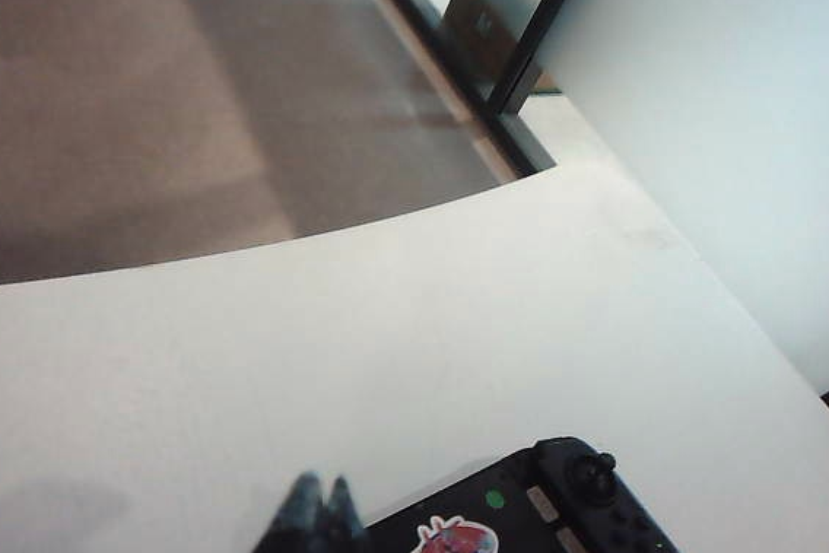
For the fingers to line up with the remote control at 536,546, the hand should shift 8.7 centimeters to the right.
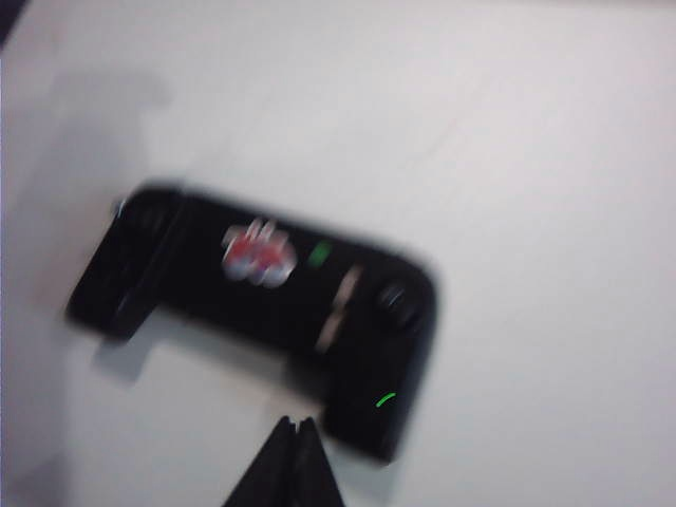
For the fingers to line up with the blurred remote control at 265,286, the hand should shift 4.0 centimeters to the left.
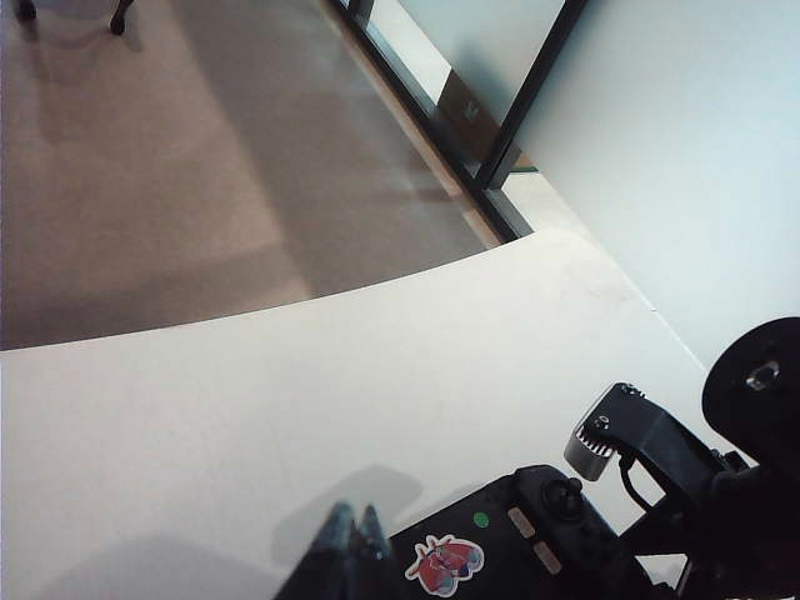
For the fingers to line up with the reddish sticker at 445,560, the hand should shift 2.9 centimeters to the right.
